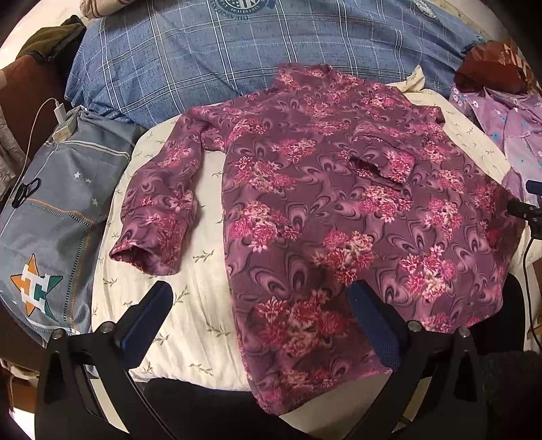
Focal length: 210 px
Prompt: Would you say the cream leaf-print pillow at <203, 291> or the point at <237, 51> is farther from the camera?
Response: the point at <237, 51>

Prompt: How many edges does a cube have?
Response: Twelve edges.

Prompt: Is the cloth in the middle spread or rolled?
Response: Spread

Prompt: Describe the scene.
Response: A dark purple cloth with pink flowers lies over a cream leaf-print fabric. Blue denim surrounds it at the top and left, with a lilac fabric and something brown at the right. Black gripper fingers reach in from the bottom.

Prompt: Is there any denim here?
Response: Yes, at the top and left.

